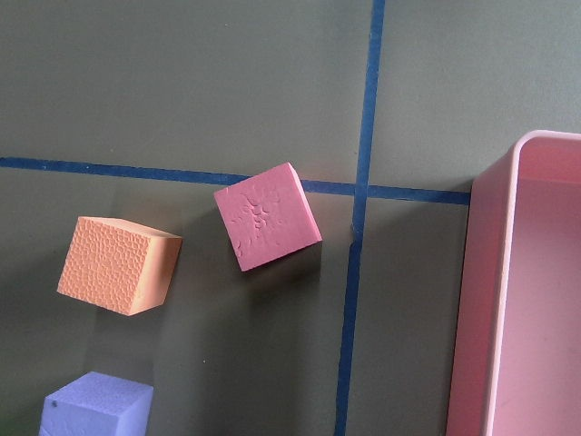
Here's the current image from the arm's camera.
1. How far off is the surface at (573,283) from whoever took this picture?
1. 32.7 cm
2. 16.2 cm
1
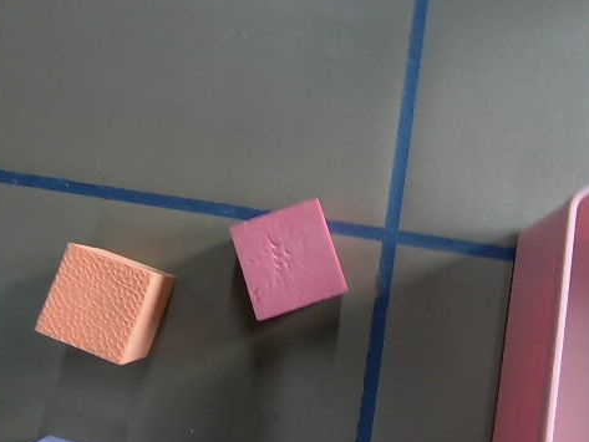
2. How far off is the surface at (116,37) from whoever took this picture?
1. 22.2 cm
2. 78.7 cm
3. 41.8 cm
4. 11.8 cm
3
